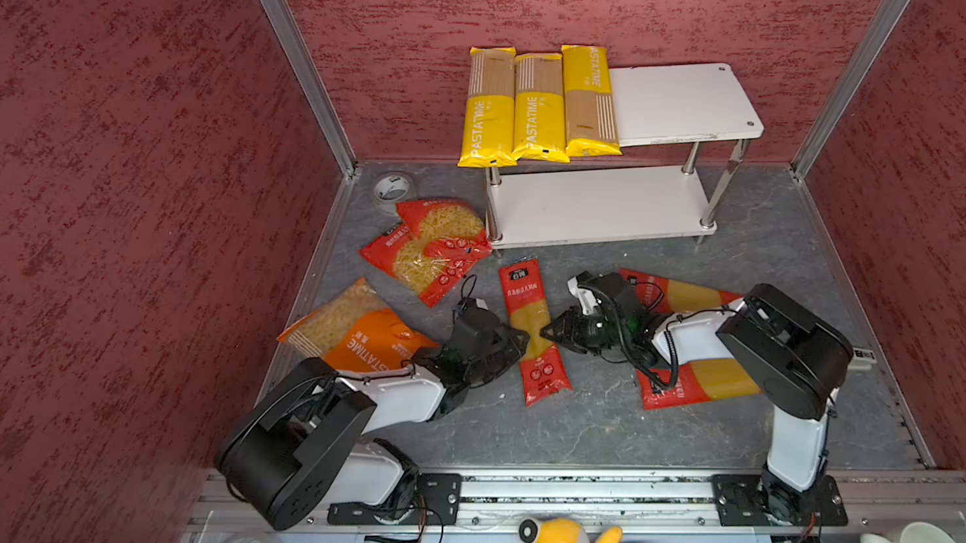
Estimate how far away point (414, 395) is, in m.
0.59
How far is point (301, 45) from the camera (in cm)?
99.1
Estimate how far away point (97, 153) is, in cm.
57.6
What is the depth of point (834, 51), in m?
1.02
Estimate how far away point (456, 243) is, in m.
0.96
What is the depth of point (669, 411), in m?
0.85
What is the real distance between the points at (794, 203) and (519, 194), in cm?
68.0
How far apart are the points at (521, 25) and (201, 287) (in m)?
0.73
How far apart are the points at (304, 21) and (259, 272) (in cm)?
51.1
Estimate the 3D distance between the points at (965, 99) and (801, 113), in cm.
38.3
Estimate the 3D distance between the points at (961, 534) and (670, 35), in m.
0.98
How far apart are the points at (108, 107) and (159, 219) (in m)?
0.16
